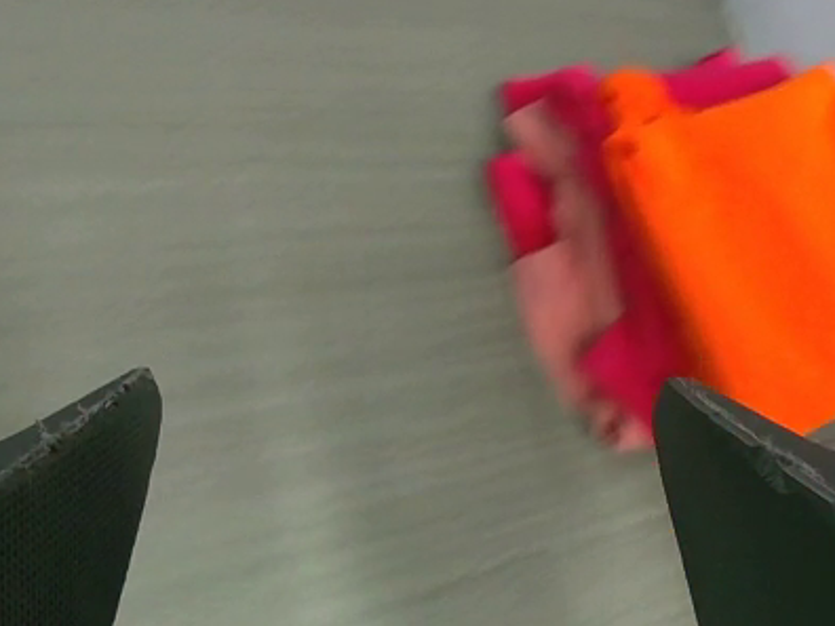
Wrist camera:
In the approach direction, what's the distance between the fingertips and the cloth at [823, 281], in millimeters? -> Around 202mm
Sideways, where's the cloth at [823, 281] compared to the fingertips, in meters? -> Right: 0.211m
